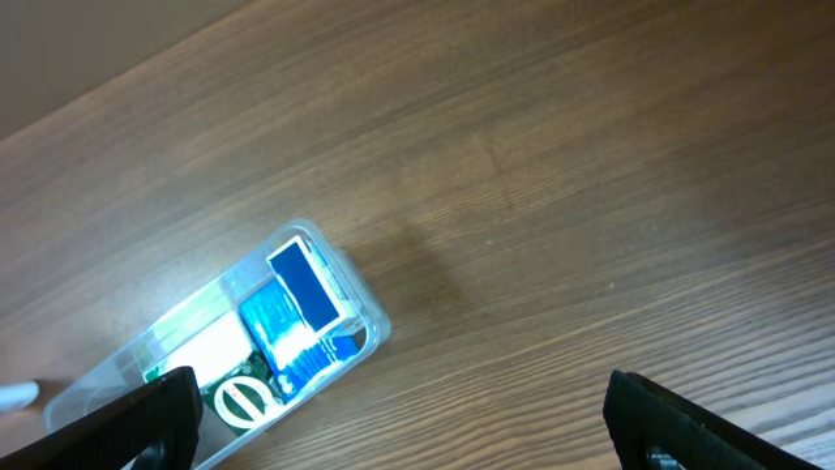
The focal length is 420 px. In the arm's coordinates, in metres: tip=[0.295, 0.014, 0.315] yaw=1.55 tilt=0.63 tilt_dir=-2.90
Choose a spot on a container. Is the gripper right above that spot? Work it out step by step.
Container: pixel (201, 320)
Spot straight below the gripper: (477, 327)
Error right in the picture ≈ -0.305 m
Error up in the picture ≈ 0.001 m
Picture right, in the arm's axes = (cos(yaw), sin(yaw)) = (cos(1.55), sin(1.55)) = (0.021, 1.000)
Picture up, in the arm's axes = (-sin(yaw), cos(yaw)) = (-1.000, 0.021)
Move = error right × picture right + error up × picture up = -0.305 × (0.021, 1.000) + 0.001 × (-1.000, 0.021) = (-0.007, -0.305) m
Goal = tip + move = (0.295, 0.014) + (-0.007, -0.305) = (0.288, -0.291) m
Distance to move = √((-0.007)² + (-0.305)²) = 0.305 m
Lined up (within 0.02 m)? 0.305 ≥ 0.02, so no
